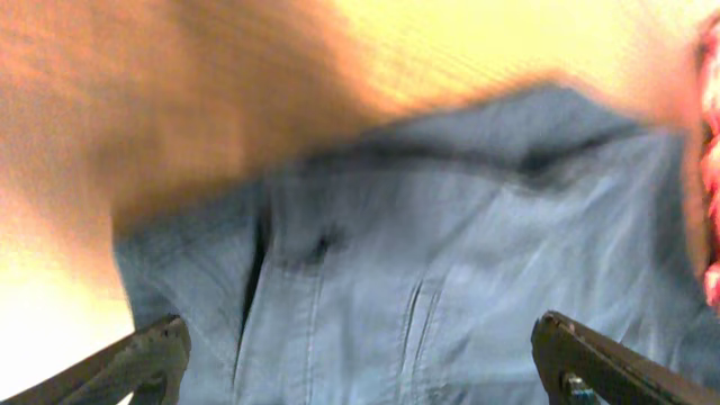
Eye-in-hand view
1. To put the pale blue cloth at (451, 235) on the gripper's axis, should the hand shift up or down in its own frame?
To aim directly at the pale blue cloth at (451, 235), the end effector must shift, in its own frame, down.
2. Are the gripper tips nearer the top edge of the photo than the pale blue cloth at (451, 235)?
No.
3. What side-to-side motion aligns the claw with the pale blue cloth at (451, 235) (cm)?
In the left-right direction, the pale blue cloth at (451, 235) is displaced from the claw by 6.2 centimetres right.
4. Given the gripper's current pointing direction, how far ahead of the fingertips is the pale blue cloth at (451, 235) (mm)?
The pale blue cloth at (451, 235) lies ahead of the gripper tips, along the gripper axis, by 145 millimetres.
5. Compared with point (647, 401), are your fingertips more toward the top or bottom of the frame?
The fingertips are nearer the top of the frame than point (647, 401).
